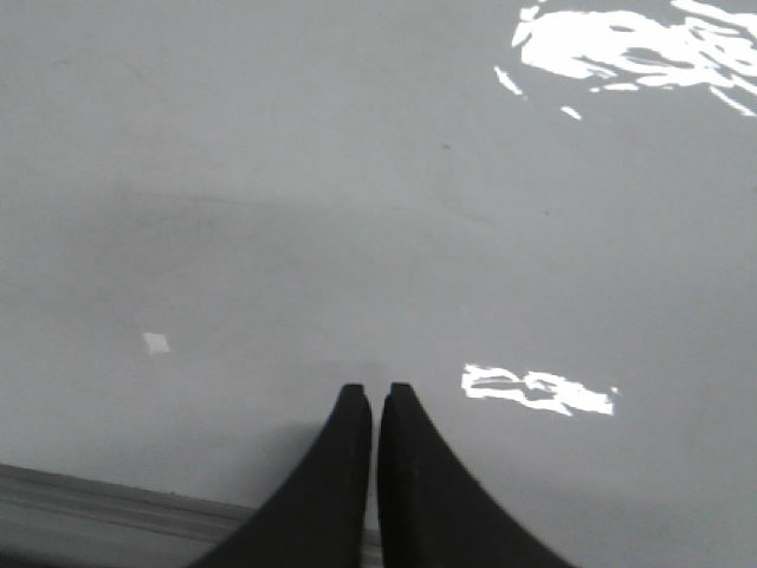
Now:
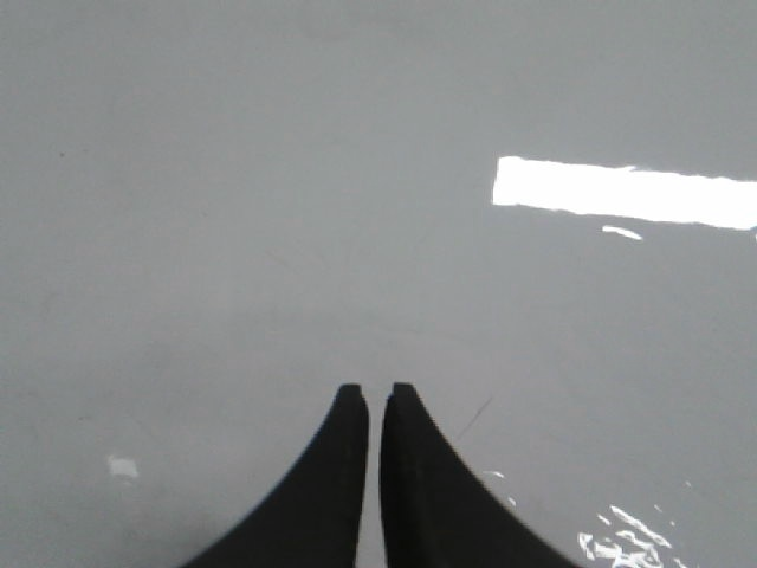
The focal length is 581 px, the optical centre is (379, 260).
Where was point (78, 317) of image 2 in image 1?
out of view
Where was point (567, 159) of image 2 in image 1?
out of view
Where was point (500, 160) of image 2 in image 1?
out of view
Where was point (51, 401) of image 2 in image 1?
[17, 42]
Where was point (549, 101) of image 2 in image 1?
out of view
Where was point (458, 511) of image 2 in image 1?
on the gripper
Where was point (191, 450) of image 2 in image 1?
[193, 94]
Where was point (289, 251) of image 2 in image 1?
out of view
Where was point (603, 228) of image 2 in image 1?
out of view
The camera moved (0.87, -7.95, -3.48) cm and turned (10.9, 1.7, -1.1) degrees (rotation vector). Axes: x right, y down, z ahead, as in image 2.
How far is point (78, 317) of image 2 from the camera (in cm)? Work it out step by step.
In image 1: out of view, so can't triangulate
Depth by eye ≈ 21.0 cm
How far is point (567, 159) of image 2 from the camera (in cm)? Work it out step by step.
In image 1: out of view, so can't triangulate
Depth by eye ≈ 22.2 cm
